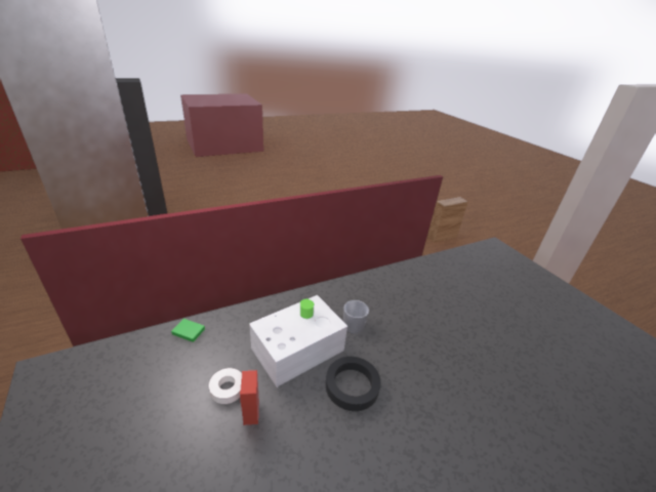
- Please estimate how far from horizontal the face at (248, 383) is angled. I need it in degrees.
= 0
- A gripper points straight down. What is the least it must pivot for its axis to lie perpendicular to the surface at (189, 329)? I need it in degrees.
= 0
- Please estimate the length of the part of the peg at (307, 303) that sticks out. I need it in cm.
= 2.9
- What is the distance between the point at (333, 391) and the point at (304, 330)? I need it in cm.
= 12.8
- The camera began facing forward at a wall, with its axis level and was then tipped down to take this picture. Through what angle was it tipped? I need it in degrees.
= 33
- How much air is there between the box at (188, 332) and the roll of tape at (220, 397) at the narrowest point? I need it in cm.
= 11.5
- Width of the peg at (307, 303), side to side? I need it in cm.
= 3.1
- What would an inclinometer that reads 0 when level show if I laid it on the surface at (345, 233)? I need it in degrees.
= 90
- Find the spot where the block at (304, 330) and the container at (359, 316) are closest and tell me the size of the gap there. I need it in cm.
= 3.8
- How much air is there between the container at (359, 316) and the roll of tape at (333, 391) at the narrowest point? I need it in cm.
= 8.4
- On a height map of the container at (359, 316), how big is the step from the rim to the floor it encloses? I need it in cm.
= 5.2
